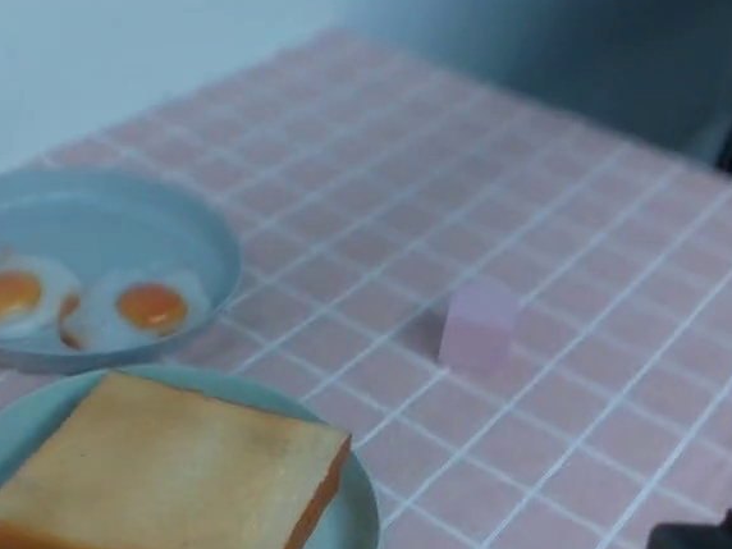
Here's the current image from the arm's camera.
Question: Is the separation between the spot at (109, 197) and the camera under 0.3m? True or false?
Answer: False

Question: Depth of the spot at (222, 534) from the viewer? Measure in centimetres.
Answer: Approximately 43.9cm

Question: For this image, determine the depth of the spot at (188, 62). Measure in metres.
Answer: Approximately 0.844m

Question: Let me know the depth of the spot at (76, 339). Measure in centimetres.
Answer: Approximately 60.1cm

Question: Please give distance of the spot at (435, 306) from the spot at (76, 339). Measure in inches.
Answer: Approximately 8.7in

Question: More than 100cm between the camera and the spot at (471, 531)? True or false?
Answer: False

